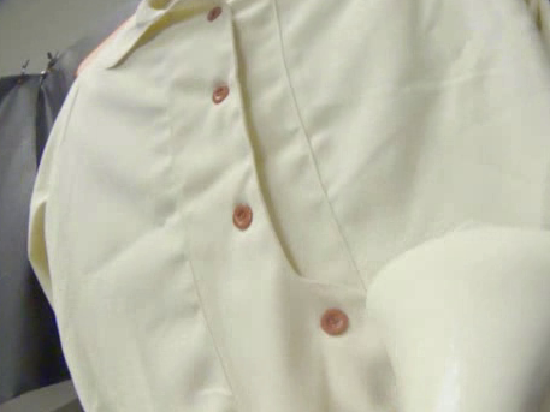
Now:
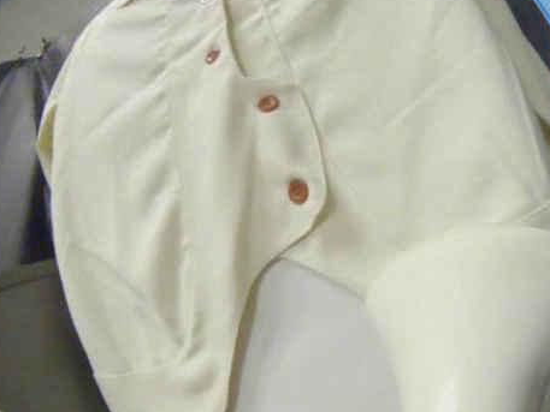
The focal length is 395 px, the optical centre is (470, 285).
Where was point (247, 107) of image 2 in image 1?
[305, 311]
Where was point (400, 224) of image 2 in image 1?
out of view
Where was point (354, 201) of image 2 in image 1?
out of view
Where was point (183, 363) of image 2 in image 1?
out of view
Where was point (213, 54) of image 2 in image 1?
[241, 208]
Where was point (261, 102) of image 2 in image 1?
[324, 308]
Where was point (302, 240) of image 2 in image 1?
out of view
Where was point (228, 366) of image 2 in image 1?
out of view
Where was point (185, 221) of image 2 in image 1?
out of view
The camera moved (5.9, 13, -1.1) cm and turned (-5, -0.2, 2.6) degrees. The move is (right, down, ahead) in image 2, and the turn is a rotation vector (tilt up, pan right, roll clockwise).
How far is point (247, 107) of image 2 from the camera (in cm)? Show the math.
In image 1: (305, 311)
Lens distortion: too large to triangulate
Depth ≈ 19.3 cm
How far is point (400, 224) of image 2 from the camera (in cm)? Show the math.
In image 1: out of view, so can't triangulate
Depth ≈ 20.8 cm
